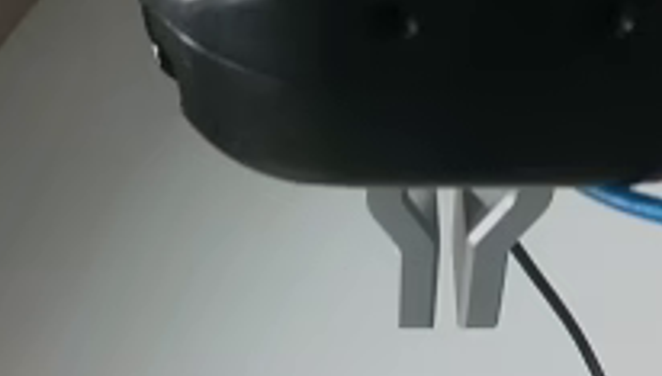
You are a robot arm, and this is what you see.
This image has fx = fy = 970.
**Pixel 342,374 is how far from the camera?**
126 cm

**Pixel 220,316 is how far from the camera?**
144 cm

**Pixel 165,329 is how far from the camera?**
148 cm

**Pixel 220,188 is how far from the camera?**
163 cm

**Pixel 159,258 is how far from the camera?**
160 cm

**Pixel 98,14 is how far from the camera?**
222 cm

